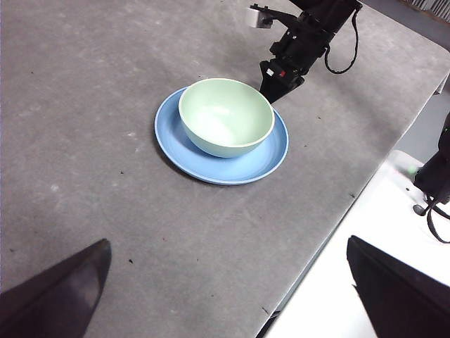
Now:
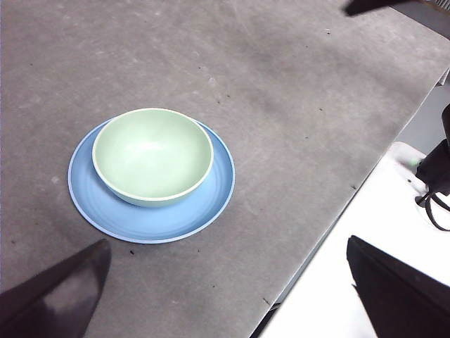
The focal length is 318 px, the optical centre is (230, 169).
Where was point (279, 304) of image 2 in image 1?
[279, 312]
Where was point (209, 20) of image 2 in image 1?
[208, 29]
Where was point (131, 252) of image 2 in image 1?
[130, 261]
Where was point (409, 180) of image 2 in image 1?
[407, 189]
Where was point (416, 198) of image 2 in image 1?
[415, 207]
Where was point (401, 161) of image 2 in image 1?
[399, 169]
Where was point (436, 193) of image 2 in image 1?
[437, 204]
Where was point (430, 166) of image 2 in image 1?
[428, 175]
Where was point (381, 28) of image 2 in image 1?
[379, 37]
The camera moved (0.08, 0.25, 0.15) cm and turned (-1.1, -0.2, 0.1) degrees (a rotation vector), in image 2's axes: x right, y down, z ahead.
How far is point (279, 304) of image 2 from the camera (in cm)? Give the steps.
Same point in image 1: (279, 312)
Lens distortion: small
Without the rotation = (279, 312) rotated by (1.1, 0.2, -0.1) degrees = (280, 305)
Parallax in x = 280 - 279 = 1 px, too small to triangulate
Depth ≈ 36.3 cm
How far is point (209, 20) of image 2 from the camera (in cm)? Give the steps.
Same point in image 1: (208, 29)
Lens distortion: small
Without the rotation = (208, 29) rotated by (1.1, 0.2, -0.1) degrees = (209, 22)
Parallax in y = 22 - 20 = 2 px, too small to triangulate
Depth ≈ 66.0 cm
